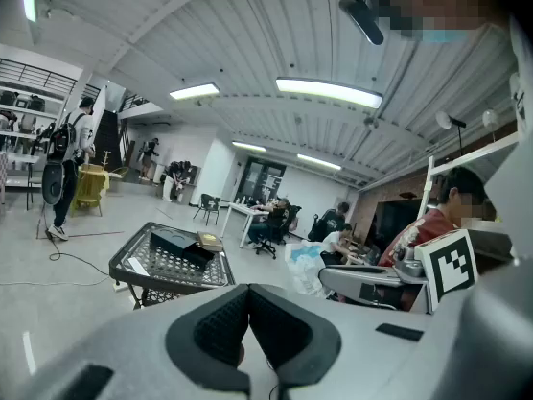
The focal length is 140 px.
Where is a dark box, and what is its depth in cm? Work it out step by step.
Position in the image: (179, 245)
Opposite edges: (151, 231), (211, 259)
Size in the image = sqrt((211 - 151)^2 + (259 - 231)^2) = 66 px
Physical size ≈ 39.4 cm
Distance from the camera = focal length * physical size / size in the image = 140 * 39.4 / 66 = 83.6 cm
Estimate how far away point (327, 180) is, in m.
4.54
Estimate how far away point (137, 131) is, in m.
5.35
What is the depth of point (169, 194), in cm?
413.2
